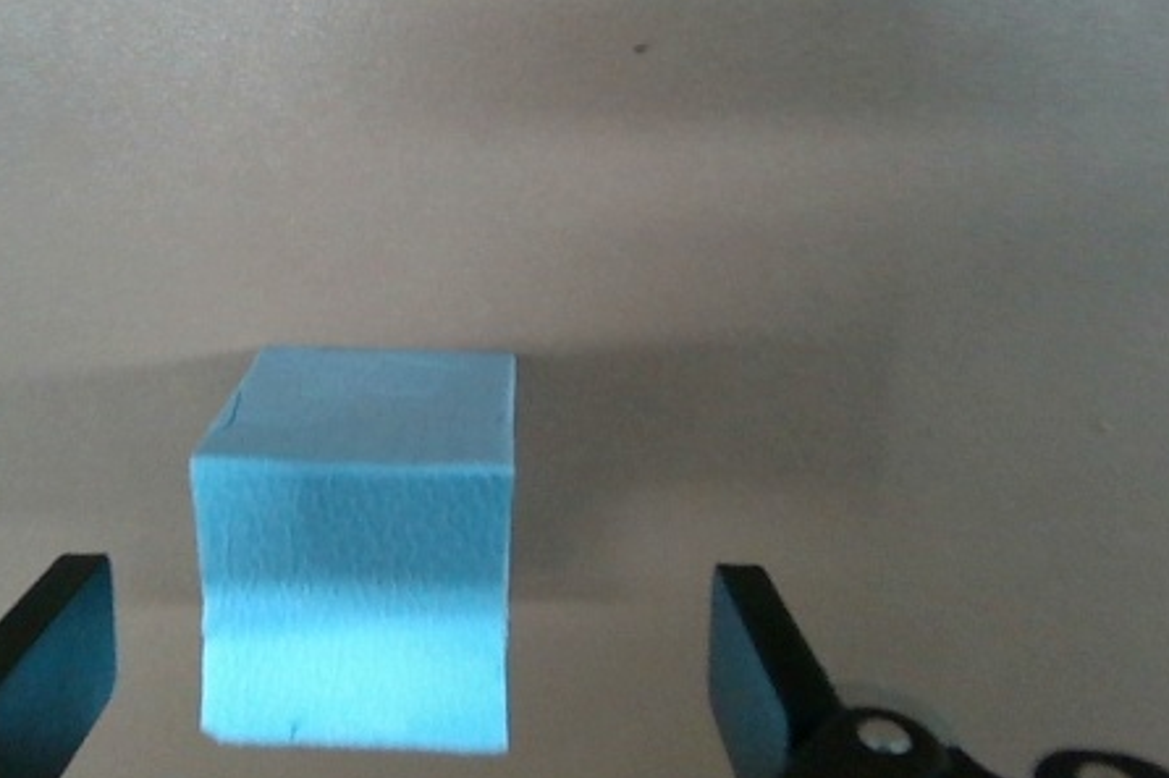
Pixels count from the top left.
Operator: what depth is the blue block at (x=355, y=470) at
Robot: Relative to the camera, the blue block at (x=355, y=470) sits at a depth of 17.6 centimeters.
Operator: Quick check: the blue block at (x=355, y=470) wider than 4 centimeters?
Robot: Yes.
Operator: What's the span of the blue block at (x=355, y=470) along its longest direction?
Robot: The span of the blue block at (x=355, y=470) along its longest direction is 7.9 centimeters.
